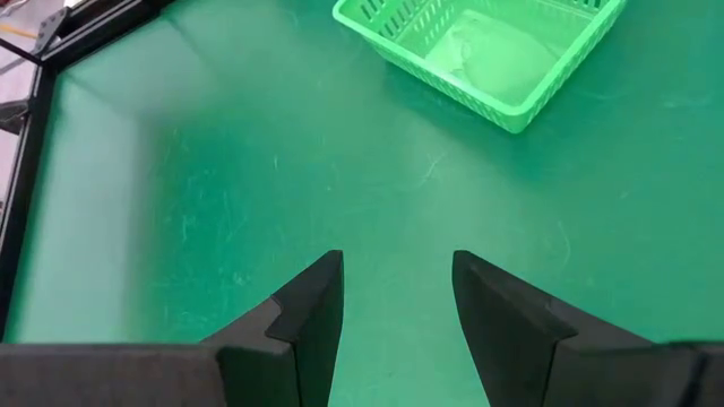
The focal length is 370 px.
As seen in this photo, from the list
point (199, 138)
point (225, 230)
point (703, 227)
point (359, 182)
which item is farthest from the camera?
point (199, 138)

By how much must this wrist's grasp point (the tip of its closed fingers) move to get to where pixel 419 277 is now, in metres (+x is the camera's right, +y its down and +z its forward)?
(0.025, 0.026, 0.126)

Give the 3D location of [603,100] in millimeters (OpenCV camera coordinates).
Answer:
(142, -64, 216)

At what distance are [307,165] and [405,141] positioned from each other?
83 mm

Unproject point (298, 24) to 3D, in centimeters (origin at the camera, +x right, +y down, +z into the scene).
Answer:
(-6.3, -17.2, 34.2)

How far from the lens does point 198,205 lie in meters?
0.34

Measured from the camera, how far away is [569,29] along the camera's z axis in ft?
0.75

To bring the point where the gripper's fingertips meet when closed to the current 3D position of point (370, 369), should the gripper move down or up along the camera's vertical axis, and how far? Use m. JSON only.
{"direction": "down", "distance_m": 0.085}

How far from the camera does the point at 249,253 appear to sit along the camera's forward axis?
0.973 ft

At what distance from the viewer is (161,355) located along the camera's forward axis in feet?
0.12

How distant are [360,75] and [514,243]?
177 millimetres

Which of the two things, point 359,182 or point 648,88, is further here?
point 359,182

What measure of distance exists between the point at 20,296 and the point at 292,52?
1.361 feet

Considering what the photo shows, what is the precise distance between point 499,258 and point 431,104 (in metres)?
0.12

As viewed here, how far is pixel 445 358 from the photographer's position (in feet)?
0.71

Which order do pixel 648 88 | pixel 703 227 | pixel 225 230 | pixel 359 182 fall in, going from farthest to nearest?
1. pixel 225 230
2. pixel 359 182
3. pixel 648 88
4. pixel 703 227

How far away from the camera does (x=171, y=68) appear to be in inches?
16.04

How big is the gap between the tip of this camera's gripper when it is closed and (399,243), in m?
0.14

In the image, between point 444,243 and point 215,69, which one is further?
point 215,69

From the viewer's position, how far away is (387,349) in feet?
0.76

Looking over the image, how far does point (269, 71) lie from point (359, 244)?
0.633 feet

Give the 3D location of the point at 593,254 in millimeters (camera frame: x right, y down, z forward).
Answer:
(126, 26, 200)

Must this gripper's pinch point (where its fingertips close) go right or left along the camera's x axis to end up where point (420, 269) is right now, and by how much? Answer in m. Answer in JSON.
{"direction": "right", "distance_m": 0.026}

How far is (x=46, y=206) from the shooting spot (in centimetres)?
44.2

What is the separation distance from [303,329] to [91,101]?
54.5 centimetres

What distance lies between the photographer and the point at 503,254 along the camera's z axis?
21.8 centimetres

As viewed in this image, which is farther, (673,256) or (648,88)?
(648,88)
